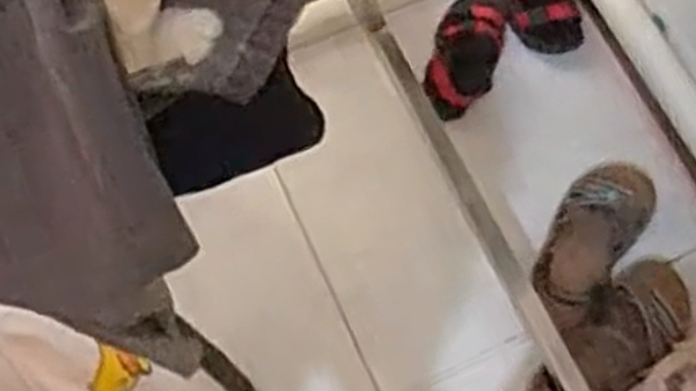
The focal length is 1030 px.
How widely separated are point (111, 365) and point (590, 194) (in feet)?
3.02

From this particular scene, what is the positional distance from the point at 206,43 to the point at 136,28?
1.53 inches

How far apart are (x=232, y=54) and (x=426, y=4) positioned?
2.819ft

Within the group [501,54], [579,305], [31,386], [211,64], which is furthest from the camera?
[501,54]

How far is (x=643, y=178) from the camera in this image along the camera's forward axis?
1297 millimetres

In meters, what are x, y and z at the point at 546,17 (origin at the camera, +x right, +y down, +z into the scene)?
(0.269, -0.242, 1.377)

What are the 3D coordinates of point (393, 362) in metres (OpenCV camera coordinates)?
(0.055, 0.200, 1.252)

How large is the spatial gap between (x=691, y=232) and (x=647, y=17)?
0.28m

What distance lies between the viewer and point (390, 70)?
54.78 inches

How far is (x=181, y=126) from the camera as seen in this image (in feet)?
2.38

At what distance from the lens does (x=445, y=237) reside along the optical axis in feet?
4.30

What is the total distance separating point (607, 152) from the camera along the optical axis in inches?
51.56

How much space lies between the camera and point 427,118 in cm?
137.3

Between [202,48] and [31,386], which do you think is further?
[202,48]

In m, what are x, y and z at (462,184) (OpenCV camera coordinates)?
(0.148, -0.014, 1.335)

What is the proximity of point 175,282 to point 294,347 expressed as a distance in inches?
6.52

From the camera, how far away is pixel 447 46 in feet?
4.53

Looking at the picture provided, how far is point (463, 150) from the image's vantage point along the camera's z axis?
1351 millimetres

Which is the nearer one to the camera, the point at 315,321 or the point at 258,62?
the point at 258,62

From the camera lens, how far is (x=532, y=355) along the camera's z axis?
1.22 meters

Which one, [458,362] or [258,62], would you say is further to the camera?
[458,362]

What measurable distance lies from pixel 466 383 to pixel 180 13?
2.457 feet

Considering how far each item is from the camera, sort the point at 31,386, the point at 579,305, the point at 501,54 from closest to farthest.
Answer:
the point at 31,386 → the point at 579,305 → the point at 501,54
